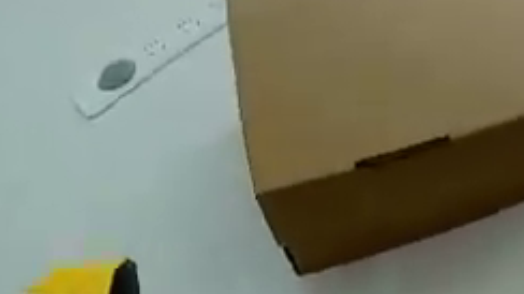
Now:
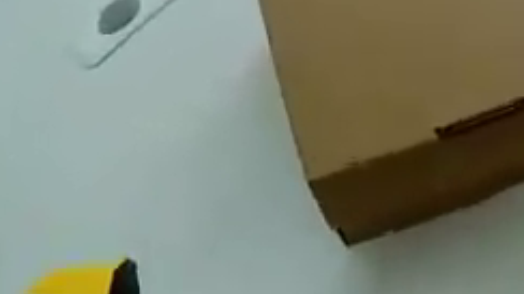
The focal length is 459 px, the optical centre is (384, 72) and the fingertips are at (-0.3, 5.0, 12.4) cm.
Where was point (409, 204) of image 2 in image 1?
[349, 233]
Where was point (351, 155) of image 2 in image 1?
[295, 176]
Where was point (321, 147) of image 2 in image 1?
[270, 169]
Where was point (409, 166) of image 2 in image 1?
[344, 193]
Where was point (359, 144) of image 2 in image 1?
[303, 169]
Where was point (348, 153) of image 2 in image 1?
[293, 175]
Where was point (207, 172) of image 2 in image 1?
[184, 211]
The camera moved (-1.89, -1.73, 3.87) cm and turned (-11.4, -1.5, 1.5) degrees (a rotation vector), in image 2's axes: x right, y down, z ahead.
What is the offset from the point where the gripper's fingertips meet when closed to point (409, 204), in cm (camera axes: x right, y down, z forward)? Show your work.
Match in image 1: (349, 233)
Lens distortion: too large to triangulate
Depth ≈ 17.9 cm
Right of the camera ≈ 1.0 cm
Down from the camera ≈ 5.3 cm
From the fingertips = (right, down, depth) - fingertips = (1.0, 5.3, 17.9) - (-0.3, 5.0, 12.4) = (1.3, 0.3, 5.5) cm
If I closed now, would that point be between the fingertips? no
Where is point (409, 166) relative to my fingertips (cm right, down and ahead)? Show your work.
Match in image 1: (344, 193)
Lens distortion: small
With the camera's turn undone = (344, 193) rotated by (11.4, 1.5, -1.5) degrees = (359, 100)
Shift in y = 100 - 166 = -66 px
Pixels from centre = 100 - 72 = 28 px
Depth = (focal length · move down - pixels from centre · move ahead) / shift = (459 · (-1.73) - 28 · 3.87) / (-66) = (-794.07 - 108.36) / (-66) = -902.43 / (-66) = 13.7 cm
Right of the camera = (x - centre x) · depth / focal length = (409 - 384) · 13.7 / 459 = 0.7 cm
Down from the camera = (y - centre y) · depth / focal length = (166 - 72) · 13.7 / 459 = 2.8 cm
From the fingertips = (right, down, depth) - fingertips = (0.7, 2.8, 13.7) - (-0.3, 5.0, 12.4) = (1.0, -2.2, 1.3) cm
If I closed now, would that point be between the fingertips? no
